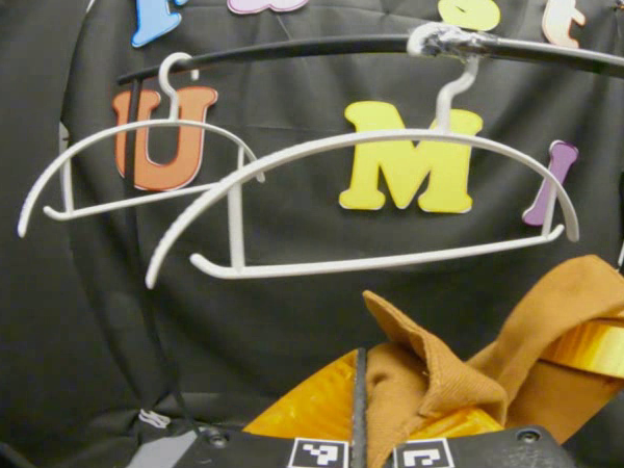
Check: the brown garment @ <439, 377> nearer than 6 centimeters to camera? nope
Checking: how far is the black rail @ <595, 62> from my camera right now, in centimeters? 12.2 centimeters from the camera.
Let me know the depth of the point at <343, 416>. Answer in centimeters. About 9.5 centimeters.
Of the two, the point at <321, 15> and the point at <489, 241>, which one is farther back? The more distant is the point at <489, 241>.
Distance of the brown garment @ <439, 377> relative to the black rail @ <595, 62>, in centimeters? Close to 22.1 centimeters.
